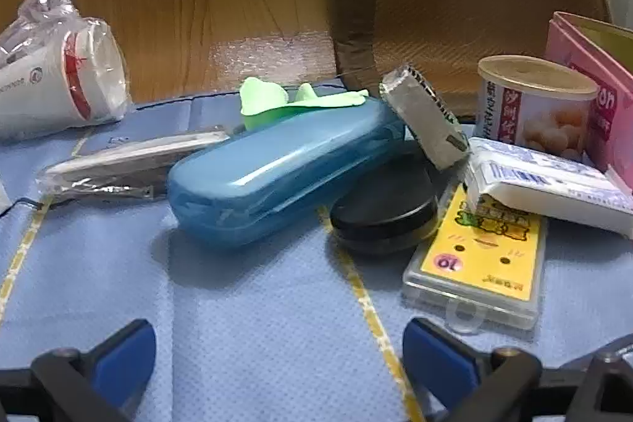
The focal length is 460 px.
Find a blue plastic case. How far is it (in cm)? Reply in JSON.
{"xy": [281, 172], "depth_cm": 19.2}
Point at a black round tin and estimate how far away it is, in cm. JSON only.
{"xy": [386, 209], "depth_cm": 18.7}
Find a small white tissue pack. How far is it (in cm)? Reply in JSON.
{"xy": [556, 181], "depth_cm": 19.2}
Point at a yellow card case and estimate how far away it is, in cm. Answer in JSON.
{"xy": [482, 264], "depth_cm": 16.9}
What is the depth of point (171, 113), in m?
0.355
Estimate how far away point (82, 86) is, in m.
0.318
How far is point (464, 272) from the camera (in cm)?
16.6
